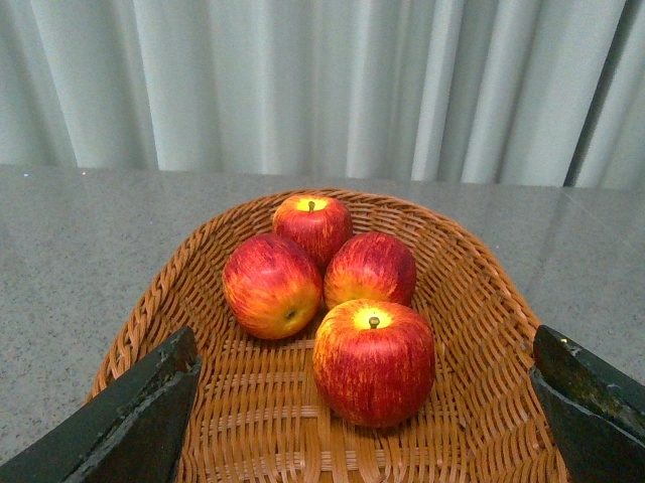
Query: Report the depth value at the oval basket near (484, 302).
Result: 27.8 centimetres.
Query: Is point (85, 372) more in the foreground than point (209, 216)?
Result: Yes.
Query: Which of point (100, 418) and point (285, 333) is at the greater distance from the camera?
Result: Point (285, 333).
Query: For this image, determine the depth of point (435, 200).
Result: 56.2 centimetres.
Query: Which is nearest the camera out of point (598, 36) and point (130, 120)?
Result: Point (598, 36).
Query: How far is point (435, 200) away from the oval basket near (484, 302)?
Result: 30.6 centimetres.
